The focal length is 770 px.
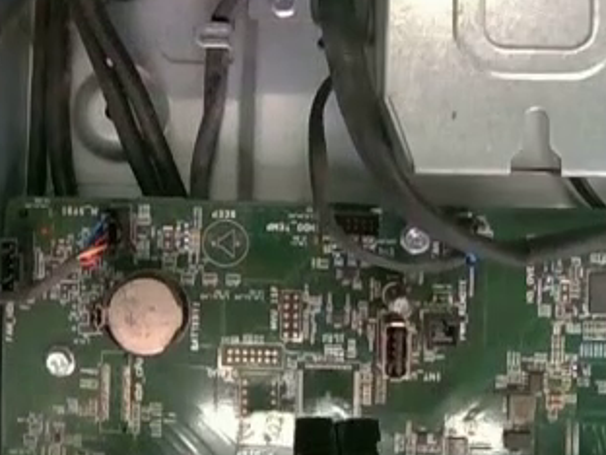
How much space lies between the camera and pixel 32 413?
0.694 ft

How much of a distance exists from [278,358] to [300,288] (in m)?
0.019

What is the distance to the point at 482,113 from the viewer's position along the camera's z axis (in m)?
0.123

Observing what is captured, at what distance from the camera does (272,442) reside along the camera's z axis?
0.210m

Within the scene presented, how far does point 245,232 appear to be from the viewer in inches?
8.15

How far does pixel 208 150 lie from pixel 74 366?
2.71 inches

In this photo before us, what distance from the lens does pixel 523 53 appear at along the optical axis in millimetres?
122

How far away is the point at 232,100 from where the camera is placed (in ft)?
0.719

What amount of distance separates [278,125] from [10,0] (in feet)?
0.262

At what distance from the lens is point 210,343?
0.209 m

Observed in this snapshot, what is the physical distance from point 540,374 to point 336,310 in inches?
2.22

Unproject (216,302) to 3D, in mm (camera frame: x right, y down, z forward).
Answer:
(-23, 20, 209)

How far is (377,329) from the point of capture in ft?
0.684

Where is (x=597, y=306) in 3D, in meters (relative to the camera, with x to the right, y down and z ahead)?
(0.078, 0.021, 0.207)

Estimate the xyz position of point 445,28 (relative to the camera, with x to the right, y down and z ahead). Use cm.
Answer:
(2.3, -3.2, 12.1)

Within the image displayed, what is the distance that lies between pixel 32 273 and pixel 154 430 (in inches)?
2.10

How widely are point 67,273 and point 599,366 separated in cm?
14.0

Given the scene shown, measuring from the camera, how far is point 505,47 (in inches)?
4.79
